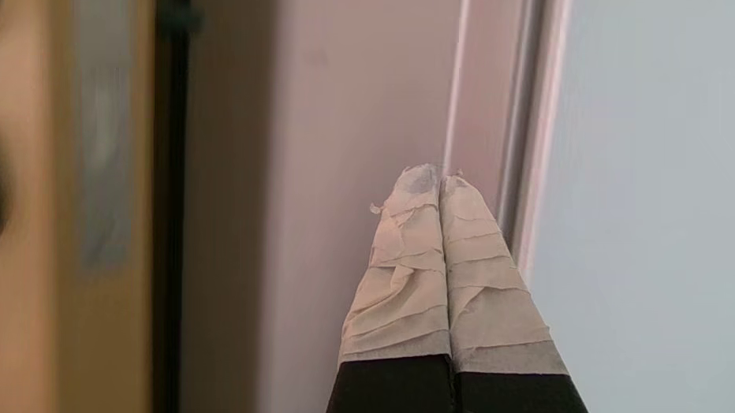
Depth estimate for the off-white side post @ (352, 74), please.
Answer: 14.9 inches.
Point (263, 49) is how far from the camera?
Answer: 15.8 inches.
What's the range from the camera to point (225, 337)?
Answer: 18.3 inches.
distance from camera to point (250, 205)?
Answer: 16.9 inches.
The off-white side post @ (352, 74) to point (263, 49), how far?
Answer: 3.1 inches.
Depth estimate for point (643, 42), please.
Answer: 14.6 inches.
